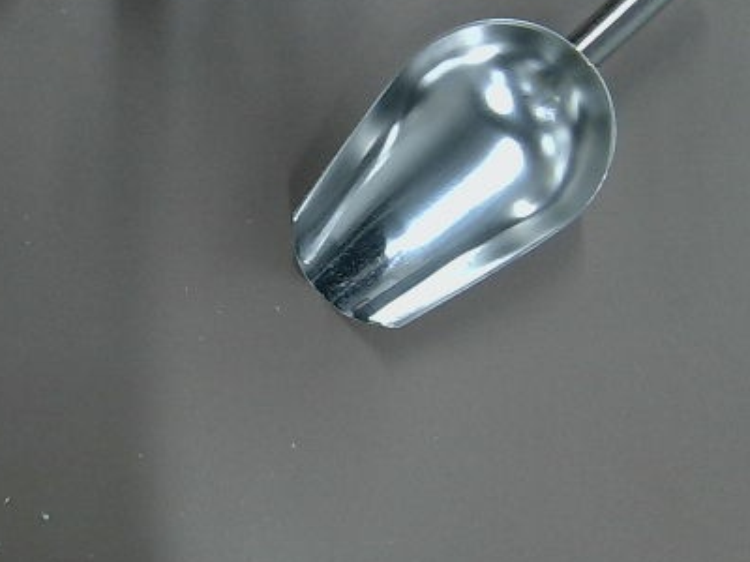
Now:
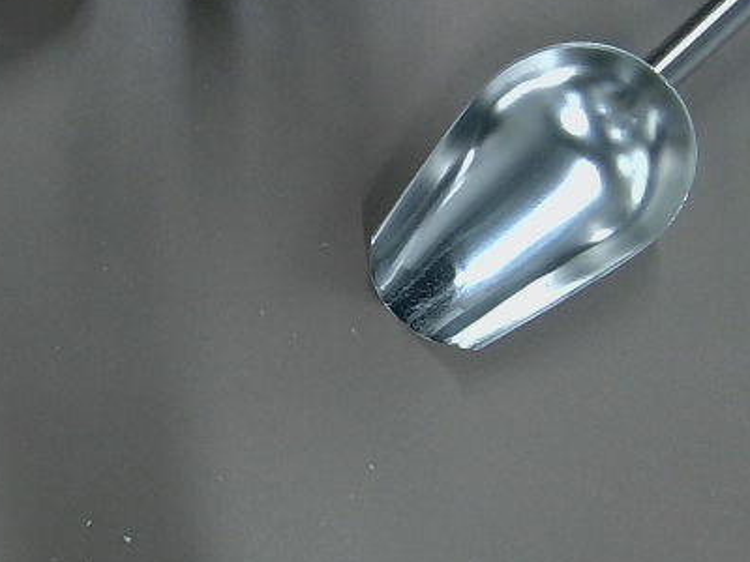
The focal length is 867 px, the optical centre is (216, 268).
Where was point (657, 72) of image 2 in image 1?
[579, 51]
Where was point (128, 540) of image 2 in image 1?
[46, 518]
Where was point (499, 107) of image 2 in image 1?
[425, 83]
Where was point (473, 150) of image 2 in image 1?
[398, 125]
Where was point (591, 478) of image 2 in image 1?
[513, 457]
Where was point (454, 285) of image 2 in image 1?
[379, 263]
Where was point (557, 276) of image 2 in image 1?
[482, 252]
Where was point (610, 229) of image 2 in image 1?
[534, 206]
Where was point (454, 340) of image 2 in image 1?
[378, 317]
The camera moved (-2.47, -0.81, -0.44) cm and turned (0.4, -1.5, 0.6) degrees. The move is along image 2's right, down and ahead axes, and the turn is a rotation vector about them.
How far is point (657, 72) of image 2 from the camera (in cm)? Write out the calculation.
In image 1: (579, 51)
Lens distortion: small
Without the rotation = (579, 51) rotated by (-0.4, 1.5, -0.6) degrees = (603, 51)
Disparity in x = 603 − 657 = -54 px
Pixels from centre = 603 − 216 = 387 px
Depth = (focal length × move right − pixels from centre × move ahead) / disparity = (867 × (-2.47) − 387 × (-0.44)) / (-54) = (-2141.49 − (-170.28)) / (-54) = -1971.21 / (-54) = 36.5 cm
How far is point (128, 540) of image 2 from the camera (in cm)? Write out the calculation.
In image 1: (46, 518)
Lens distortion: small
Without the rotation = (46, 518) rotated by (-0.4, 1.5, -0.6) degrees = (72, 525)
Disparity in x = 72 − 128 = -56 px
Pixels from centre = 72 − 216 = -144 px
Depth = (focal length × move right − pixels from centre × move ahead) / disparity = (867 × (-2.47) − (-144) × (-0.44)) / (-56) = (-2141.49 − 63.36) / (-56) = -2204.85 / (-56) = 39.4 cm
